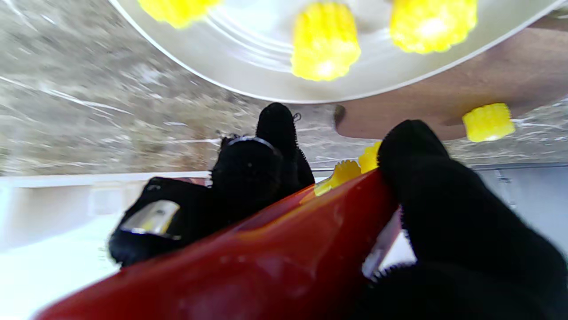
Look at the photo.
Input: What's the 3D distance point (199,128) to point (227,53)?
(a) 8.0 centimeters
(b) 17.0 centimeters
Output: b
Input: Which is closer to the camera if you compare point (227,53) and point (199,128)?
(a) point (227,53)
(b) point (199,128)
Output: a
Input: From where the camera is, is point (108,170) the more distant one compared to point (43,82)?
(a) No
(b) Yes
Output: b
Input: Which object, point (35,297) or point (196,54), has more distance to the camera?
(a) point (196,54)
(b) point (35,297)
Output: b
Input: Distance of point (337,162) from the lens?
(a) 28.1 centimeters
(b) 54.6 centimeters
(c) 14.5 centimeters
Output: b
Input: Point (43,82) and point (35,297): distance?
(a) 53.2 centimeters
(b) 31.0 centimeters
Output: a
